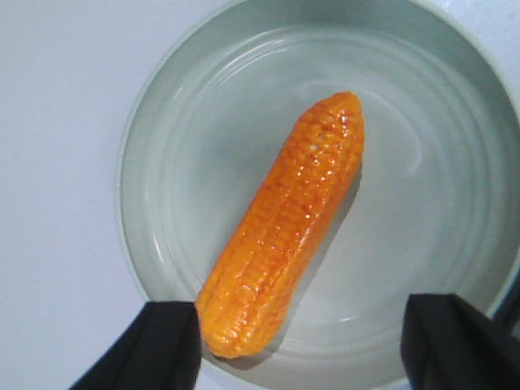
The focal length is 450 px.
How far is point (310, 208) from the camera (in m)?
0.197
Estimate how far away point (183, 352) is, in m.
0.103
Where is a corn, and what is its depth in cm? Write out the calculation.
Position in the image: (283, 265)
Edges: (216, 356), (354, 94)
Apparent size = √((354 - 216)² + (356 - 94)²) = 296 px
True size ≈ 13.2 cm
Distance = focal length · true size / apparent size = 450 · 13.2 / 296 = 20.1 cm
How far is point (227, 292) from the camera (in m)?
0.198
